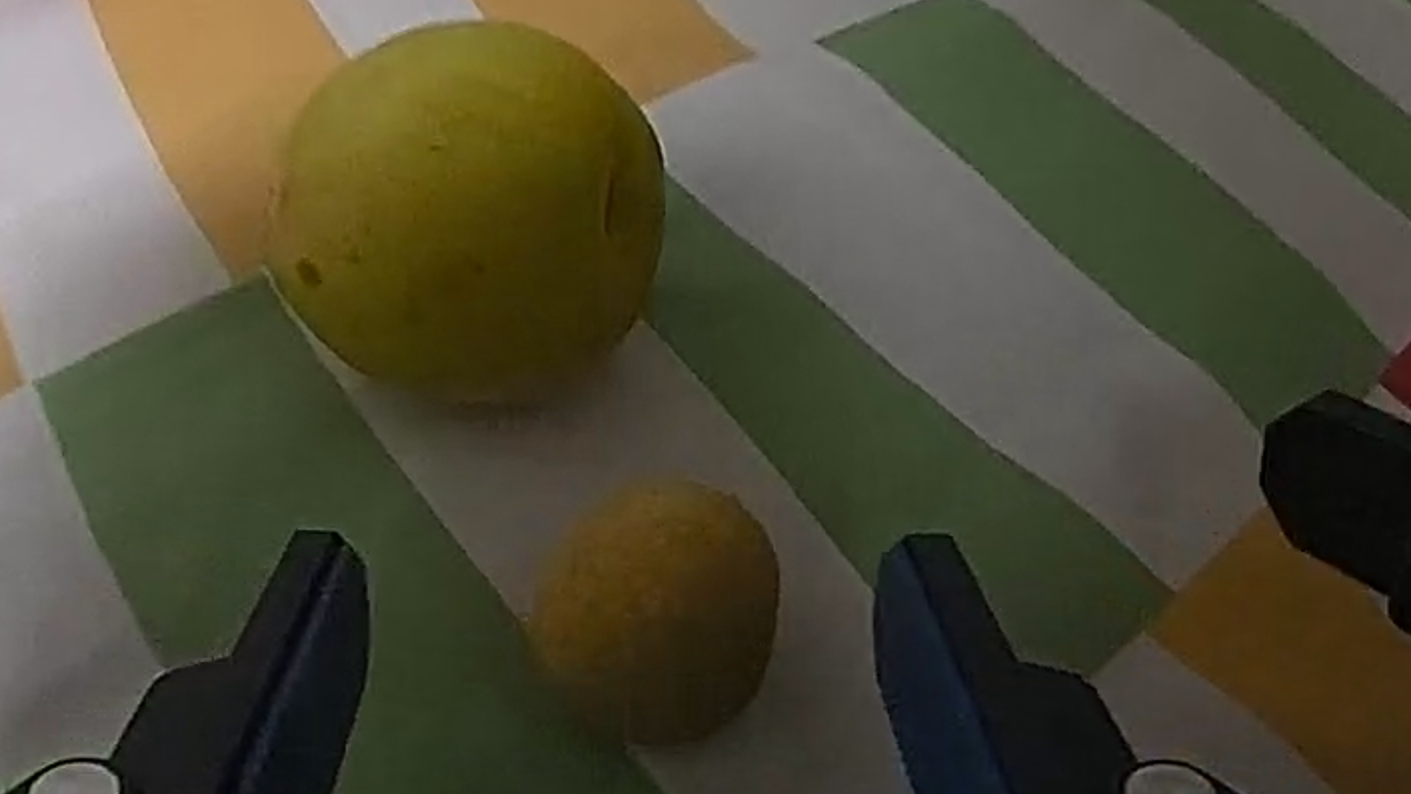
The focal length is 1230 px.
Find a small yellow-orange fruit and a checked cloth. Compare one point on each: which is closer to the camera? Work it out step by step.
Small yellow-orange fruit: pixel (656, 611), depth ≈ 12.4 cm
Checked cloth: pixel (1136, 171), depth ≈ 20.6 cm
Depths: 12.4 < 20.6
Closer to the camera: small yellow-orange fruit
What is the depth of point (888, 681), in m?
0.113
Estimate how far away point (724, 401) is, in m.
0.169
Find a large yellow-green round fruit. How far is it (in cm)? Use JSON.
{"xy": [470, 215], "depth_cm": 13.9}
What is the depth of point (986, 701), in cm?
8.9
